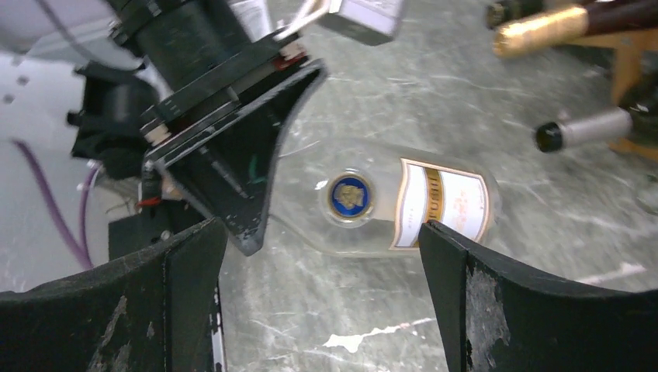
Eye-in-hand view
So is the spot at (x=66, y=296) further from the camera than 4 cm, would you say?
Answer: yes
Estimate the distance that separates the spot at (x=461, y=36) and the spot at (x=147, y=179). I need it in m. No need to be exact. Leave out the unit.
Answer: 0.43
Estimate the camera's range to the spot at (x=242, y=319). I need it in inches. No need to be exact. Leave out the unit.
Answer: 14
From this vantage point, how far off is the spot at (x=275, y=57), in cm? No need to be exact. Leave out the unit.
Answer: 18
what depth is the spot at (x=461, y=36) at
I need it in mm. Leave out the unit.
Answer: 447
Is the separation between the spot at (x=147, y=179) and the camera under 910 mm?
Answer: yes
